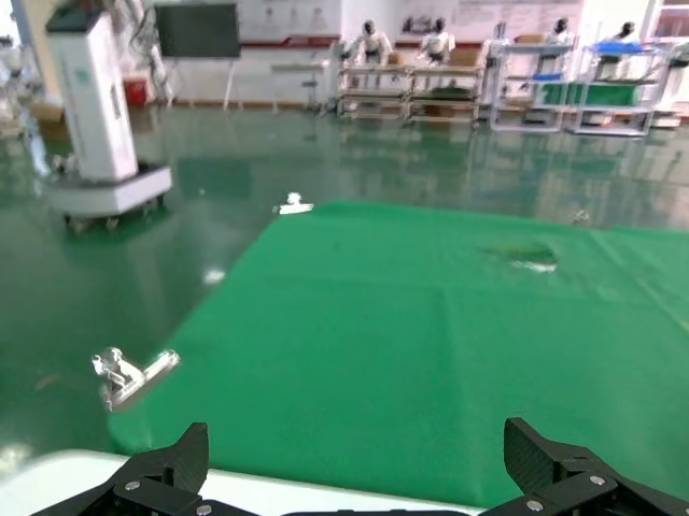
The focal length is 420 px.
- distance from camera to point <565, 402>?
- 36.5 cm
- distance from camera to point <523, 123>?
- 534.0 cm
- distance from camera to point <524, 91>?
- 516.8 cm
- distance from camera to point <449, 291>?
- 53.5 cm
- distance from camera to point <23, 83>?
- 379.2 cm
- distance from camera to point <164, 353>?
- 41.7 cm
